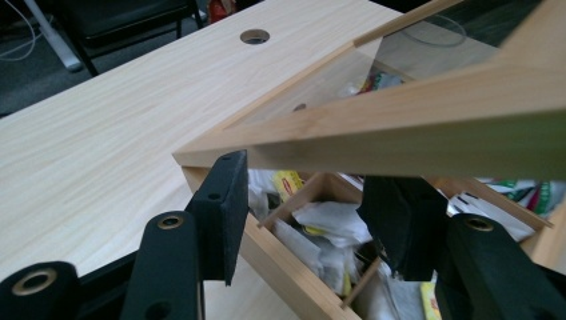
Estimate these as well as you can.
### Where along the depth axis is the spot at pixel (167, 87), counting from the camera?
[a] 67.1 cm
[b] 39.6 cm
[b] 39.6 cm

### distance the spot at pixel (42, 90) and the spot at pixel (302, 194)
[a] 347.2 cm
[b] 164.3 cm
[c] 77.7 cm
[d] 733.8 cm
[b] 164.3 cm

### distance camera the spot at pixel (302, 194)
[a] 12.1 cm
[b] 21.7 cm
[b] 21.7 cm

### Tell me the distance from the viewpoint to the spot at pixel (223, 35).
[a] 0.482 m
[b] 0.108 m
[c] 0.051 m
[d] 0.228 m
[a] 0.482 m

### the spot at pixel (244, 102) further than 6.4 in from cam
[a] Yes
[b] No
[a] Yes

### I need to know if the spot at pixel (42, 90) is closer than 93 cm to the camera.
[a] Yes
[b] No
[b] No

